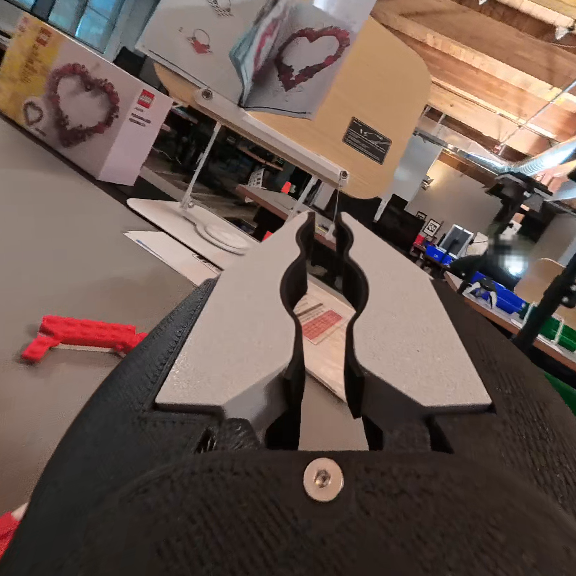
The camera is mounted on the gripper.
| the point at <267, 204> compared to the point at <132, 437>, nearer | point at <132, 437> |
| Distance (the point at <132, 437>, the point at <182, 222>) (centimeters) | 43.9 |
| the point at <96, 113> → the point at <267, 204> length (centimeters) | 128.7 |
